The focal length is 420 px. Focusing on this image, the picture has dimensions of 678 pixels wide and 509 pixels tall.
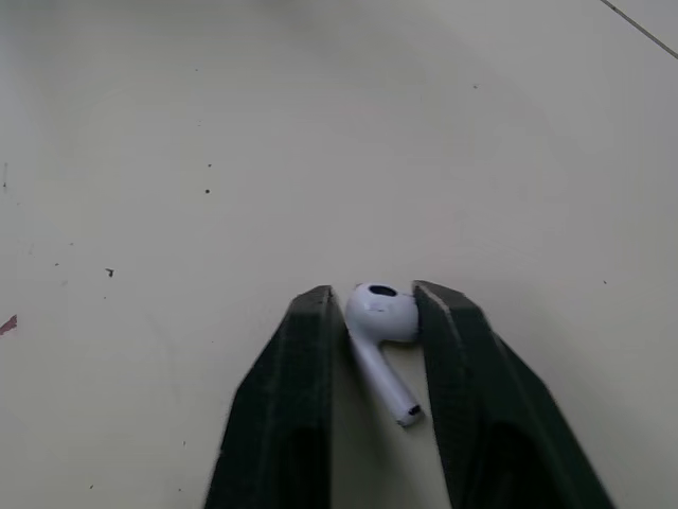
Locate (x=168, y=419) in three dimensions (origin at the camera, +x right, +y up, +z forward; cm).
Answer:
(-3.7, -3.6, 9.1)

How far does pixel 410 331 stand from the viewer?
3.57 inches

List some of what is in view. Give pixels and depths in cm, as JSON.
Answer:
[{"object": "earbud", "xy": [380, 310], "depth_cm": 9.1}]

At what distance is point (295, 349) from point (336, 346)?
0.025m

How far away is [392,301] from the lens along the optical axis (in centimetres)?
9.2

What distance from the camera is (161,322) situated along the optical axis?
0.336 feet

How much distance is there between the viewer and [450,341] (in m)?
0.072

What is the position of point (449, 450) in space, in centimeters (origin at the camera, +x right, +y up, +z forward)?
(1.9, -3.3, 7.0)

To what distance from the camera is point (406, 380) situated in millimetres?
90

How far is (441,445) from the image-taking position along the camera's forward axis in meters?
0.074

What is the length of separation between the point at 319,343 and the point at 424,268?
0.043 meters

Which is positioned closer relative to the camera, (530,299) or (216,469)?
(216,469)

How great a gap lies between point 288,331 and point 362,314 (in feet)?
0.075

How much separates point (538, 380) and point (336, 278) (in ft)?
0.167

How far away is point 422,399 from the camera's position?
0.291ft

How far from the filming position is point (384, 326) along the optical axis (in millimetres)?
90
